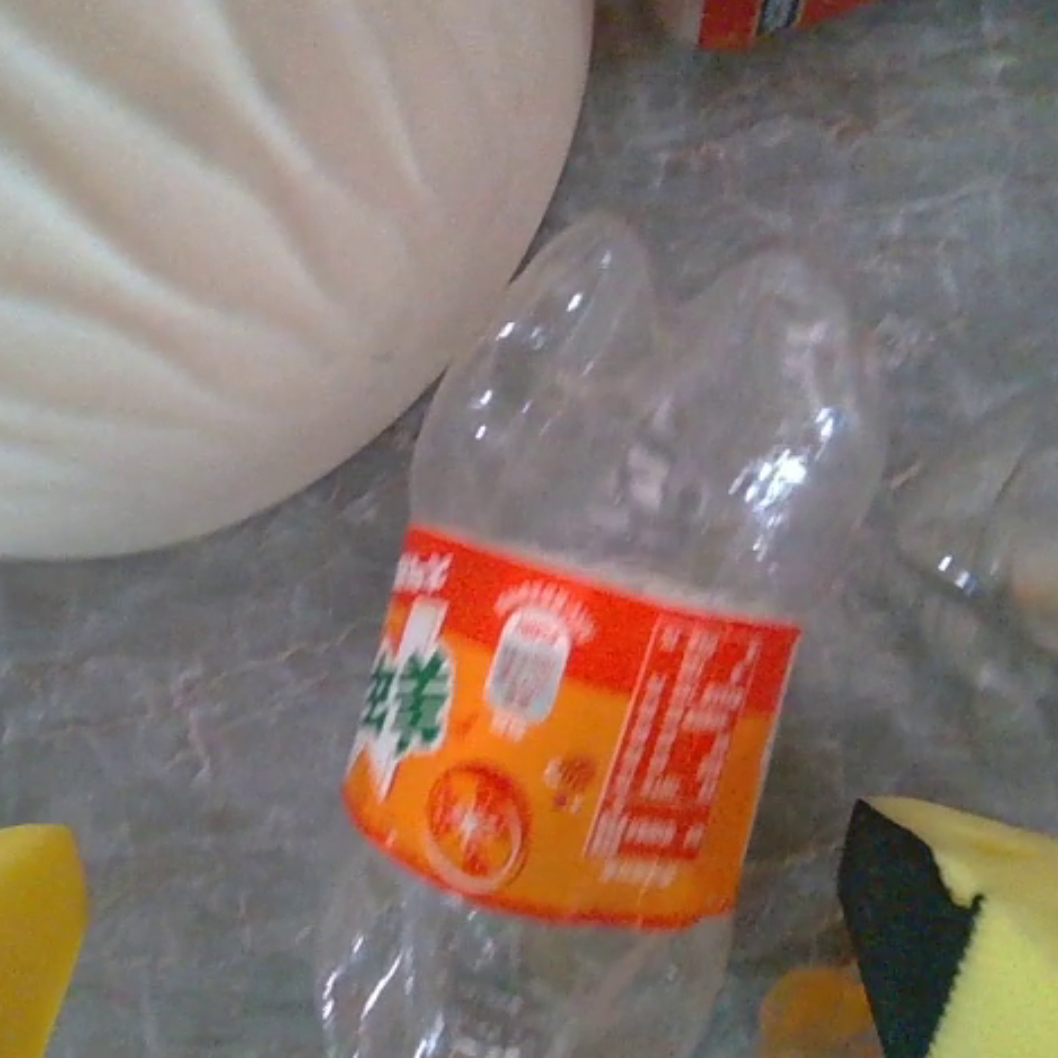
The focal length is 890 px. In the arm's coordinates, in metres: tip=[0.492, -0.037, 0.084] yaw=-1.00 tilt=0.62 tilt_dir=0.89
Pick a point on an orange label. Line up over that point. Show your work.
Orange label: at (576, 743)
Going straight down, the gripper lands at: (483, 822)
Error right in the picture: about 0.011 m
Error up in the picture: about 0.010 m
Picture right, in the arm's axes = (cos(yaw), sin(yaw)) = (cos(-1.00), sin(-1.00)) = (0.540, -0.841)
Picture up, in the arm's axes = (-sin(yaw), cos(yaw)) = (0.841, 0.540)
Move = error right * picture right + error up * picture up = 0.011 * (0.540, -0.841) + 0.010 * (0.841, 0.540) = (0.014, -0.004) m
Target = tip + move = (0.492, -0.037) + (0.014, -0.004) = (0.506, -0.041) m
Distance to move = sqrt(0.014^2 + (-0.004)^2) = 0.015 m
Already lined up (within 0.02 m)? 0.015 < 0.02, so yes
